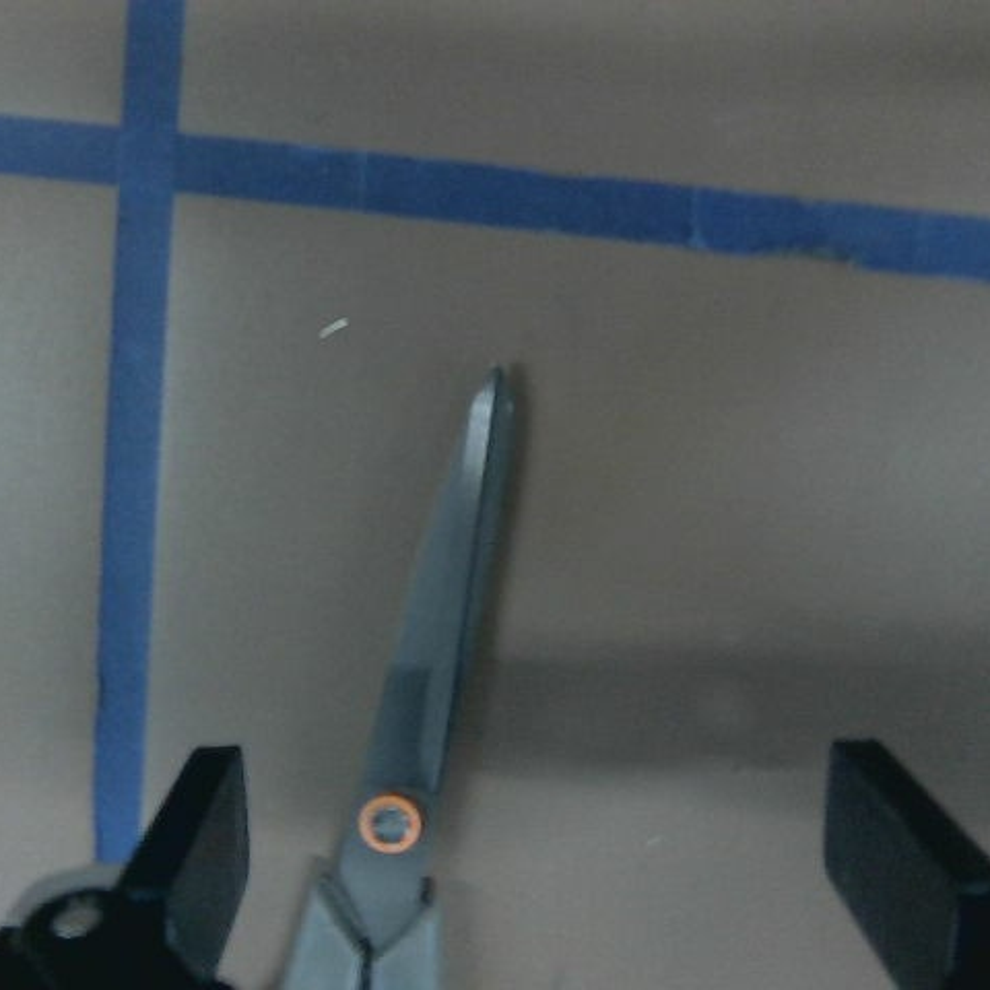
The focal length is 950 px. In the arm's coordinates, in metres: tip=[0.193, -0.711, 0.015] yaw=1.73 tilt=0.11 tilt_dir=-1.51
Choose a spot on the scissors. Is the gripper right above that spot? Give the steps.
Scissors: pixel (446, 599)
Going straight down, the gripper lands at: (531, 809)
Error right in the picture ≈ -0.015 m
Error up in the picture ≈ 0.039 m
Picture right, in the arm's axes = (cos(yaw), sin(yaw)) = (cos(1.73), sin(1.73)) = (-0.159, 0.987)
Picture up, in the arm's axes = (-sin(yaw), cos(yaw)) = (-0.987, -0.159)
Move = error right · picture right + error up · picture up = -0.015 · (-0.159, 0.987) + 0.039 · (-0.987, -0.159) = (-0.036, -0.021) m
Target = tip + move = (0.193, -0.711) + (-0.036, -0.021) = (0.157, -0.732) m
Length of the move = √((-0.036)² + (-0.021)²) = 0.042 m
Lined up (within 0.02 m)? 0.042 ≥ 0.02, so no
